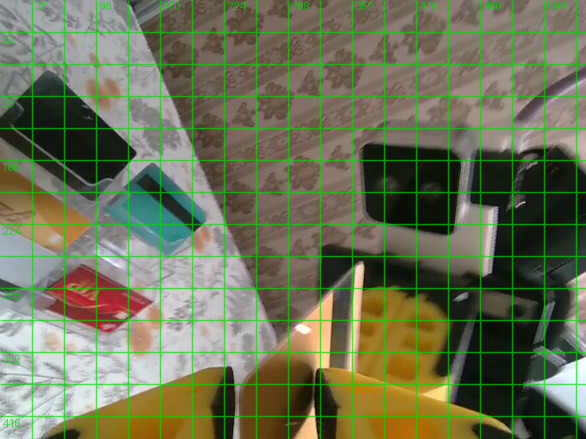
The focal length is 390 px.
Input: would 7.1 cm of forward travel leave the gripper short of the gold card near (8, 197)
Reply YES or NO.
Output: YES
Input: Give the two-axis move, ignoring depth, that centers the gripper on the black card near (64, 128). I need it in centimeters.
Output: left: 14.4, up: 2.4
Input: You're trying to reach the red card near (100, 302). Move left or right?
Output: left
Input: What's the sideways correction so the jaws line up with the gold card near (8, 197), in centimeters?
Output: left: 17.1
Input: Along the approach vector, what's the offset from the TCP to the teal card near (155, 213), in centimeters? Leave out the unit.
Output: 25.6
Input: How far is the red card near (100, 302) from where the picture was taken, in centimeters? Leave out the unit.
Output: 33.7
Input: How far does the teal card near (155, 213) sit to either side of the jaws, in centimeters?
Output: left: 10.3
